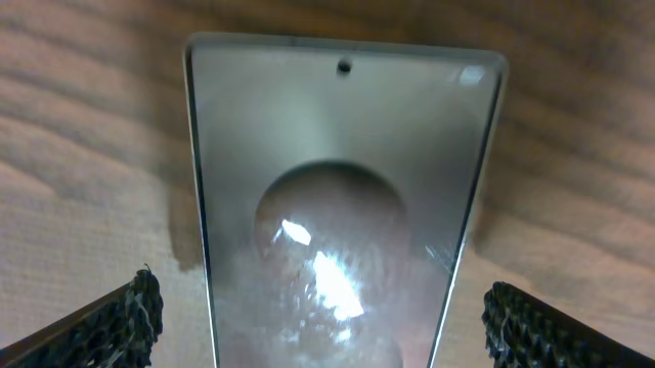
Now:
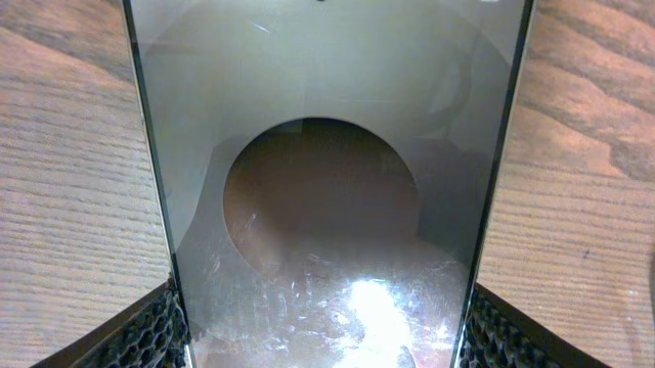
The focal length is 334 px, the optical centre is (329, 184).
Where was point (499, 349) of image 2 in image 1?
on the gripper
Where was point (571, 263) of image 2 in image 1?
out of view
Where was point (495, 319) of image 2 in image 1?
on the gripper
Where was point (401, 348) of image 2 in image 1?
out of view
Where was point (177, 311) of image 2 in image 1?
on the gripper
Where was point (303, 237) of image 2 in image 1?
out of view
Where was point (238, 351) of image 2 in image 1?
out of view
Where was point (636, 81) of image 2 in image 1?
out of view
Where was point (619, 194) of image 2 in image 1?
out of view
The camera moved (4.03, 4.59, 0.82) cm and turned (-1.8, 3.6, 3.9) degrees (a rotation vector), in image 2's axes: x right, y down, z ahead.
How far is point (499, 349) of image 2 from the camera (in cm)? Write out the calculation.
In image 1: it moves with the camera, so can't triangulate
Estimated depth ≈ 8.0 cm
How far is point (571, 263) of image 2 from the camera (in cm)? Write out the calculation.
In image 1: out of view, so can't triangulate
Estimated depth ≈ 14.3 cm
